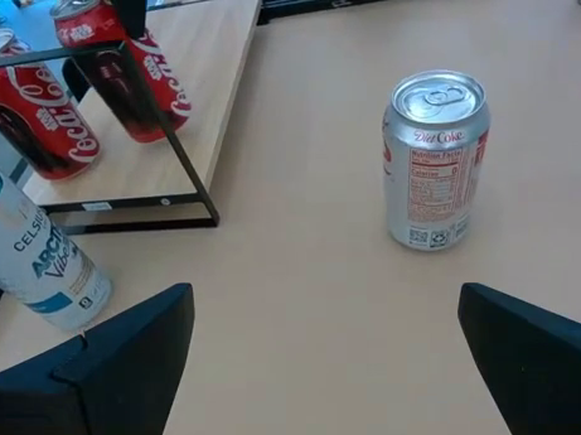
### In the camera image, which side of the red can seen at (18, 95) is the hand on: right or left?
Right.

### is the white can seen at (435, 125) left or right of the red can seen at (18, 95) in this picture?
Right.

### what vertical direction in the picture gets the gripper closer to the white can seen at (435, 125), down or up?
Up.

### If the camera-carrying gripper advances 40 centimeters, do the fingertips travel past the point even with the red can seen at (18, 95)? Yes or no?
Yes.

